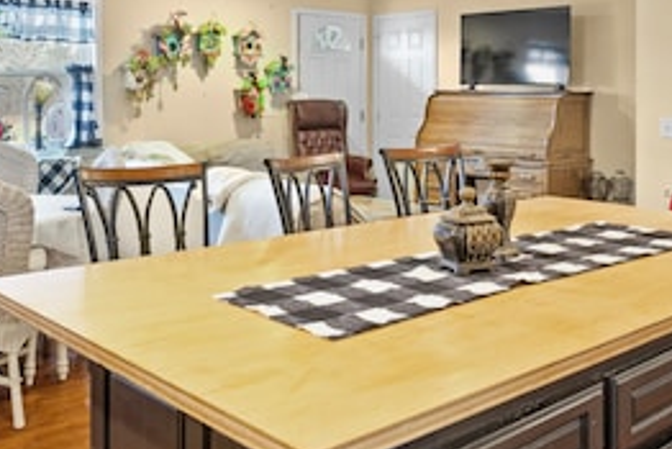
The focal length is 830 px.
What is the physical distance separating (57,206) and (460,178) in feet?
6.64

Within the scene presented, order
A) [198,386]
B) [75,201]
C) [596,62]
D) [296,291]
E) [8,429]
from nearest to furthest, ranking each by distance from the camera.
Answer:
[198,386] → [296,291] → [8,429] → [75,201] → [596,62]

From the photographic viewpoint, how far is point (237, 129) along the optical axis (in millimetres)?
7236

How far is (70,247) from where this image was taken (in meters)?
3.72

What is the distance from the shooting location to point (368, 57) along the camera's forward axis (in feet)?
27.6

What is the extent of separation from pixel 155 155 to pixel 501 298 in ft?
13.7

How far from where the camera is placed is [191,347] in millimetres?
1312

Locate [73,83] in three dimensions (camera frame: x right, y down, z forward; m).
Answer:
(-1.96, -1.06, 6.05)

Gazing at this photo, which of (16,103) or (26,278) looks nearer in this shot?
(26,278)

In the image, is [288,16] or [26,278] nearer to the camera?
[26,278]

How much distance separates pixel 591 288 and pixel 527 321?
1.03 ft

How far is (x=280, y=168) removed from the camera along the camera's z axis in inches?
104

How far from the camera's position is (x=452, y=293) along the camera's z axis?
169cm

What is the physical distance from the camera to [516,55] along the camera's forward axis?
23.0 feet

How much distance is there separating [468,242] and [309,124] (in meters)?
5.77

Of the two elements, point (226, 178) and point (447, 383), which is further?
point (226, 178)

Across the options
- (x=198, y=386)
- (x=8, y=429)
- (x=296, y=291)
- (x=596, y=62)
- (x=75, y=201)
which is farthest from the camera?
(x=596, y=62)

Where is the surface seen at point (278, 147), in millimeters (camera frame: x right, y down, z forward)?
(-529, -702, 7441)

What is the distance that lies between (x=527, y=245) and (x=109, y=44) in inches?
191

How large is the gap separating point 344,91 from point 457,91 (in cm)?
131

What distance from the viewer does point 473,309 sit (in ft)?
5.17

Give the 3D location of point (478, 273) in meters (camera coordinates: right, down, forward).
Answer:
(0.31, 0.10, 1.86)

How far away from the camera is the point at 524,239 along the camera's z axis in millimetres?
2278
